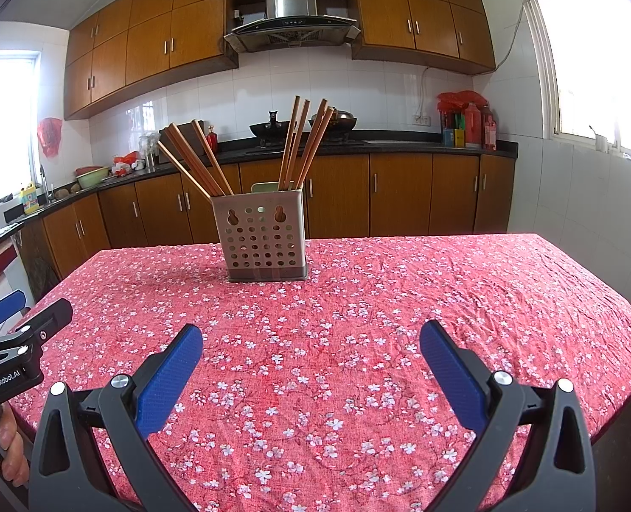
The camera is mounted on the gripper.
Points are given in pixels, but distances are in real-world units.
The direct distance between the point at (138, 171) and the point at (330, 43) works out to 179.1 centimeters.
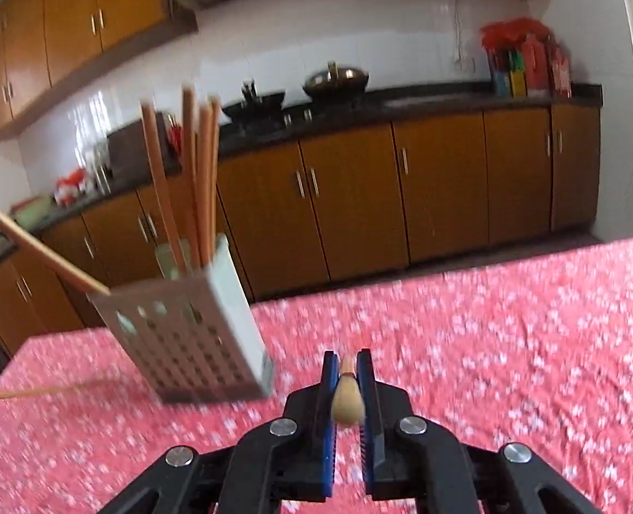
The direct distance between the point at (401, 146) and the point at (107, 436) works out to 133.9 centimeters.
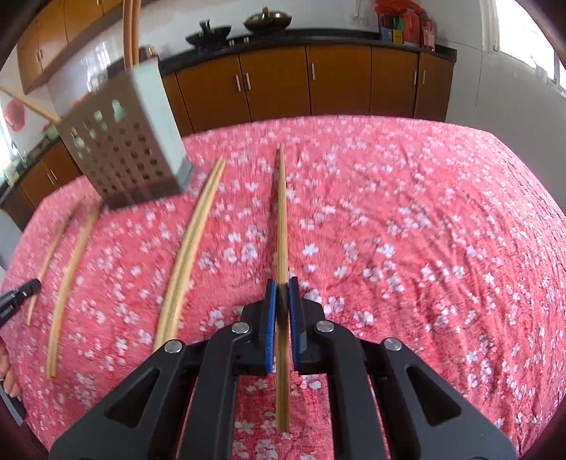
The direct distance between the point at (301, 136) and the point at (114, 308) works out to 28.4 centimeters.
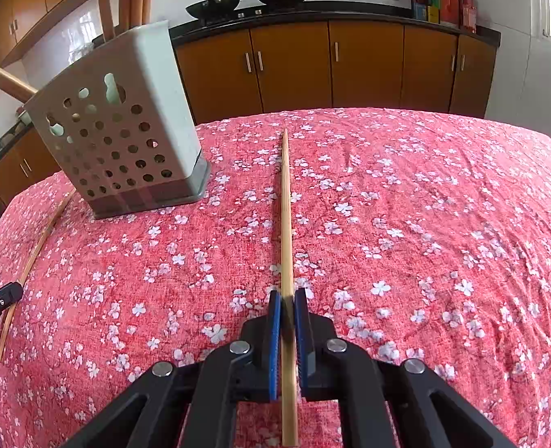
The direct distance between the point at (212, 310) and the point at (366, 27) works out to 137.5 centimeters.
